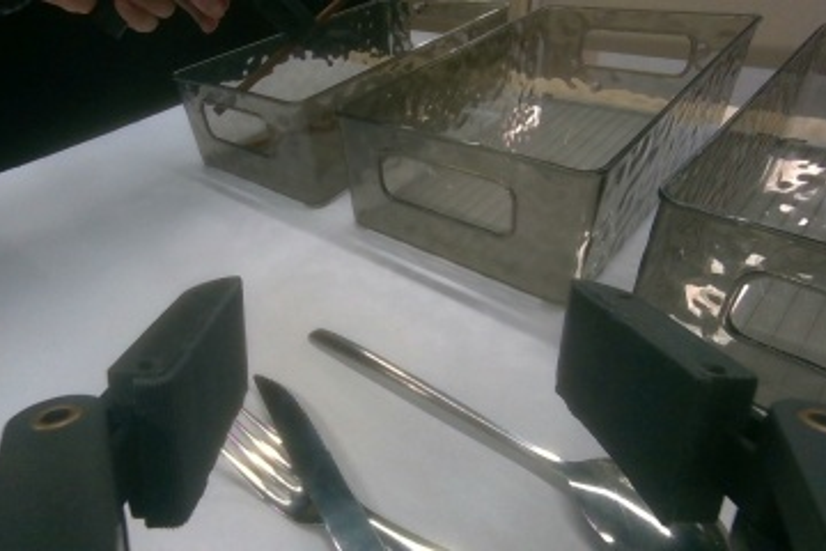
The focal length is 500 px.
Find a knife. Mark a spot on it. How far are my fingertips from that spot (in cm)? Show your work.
Where the fingertips would meet: pixel (396, 304), depth: about 11.2 cm
Knife: pixel (331, 499), depth: about 17.7 cm
Forward = object depth - fingertip depth = 17.7 - 11.2 = 6.5 cm
Right of the fingertips: about -1.8 cm
Down from the fingertips: about 7.3 cm
Distance = sqrt(forward^2 + right^2 + down^2) = sqrt(6.5^2 + (-1.8)^2 + 7.3^2) = 9.9 cm
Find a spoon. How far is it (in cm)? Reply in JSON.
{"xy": [593, 480], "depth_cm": 18.1}
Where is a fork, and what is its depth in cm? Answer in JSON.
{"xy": [255, 453], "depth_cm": 20.6}
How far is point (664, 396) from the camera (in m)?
0.072
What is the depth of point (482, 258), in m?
0.266
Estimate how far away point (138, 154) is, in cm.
46.7
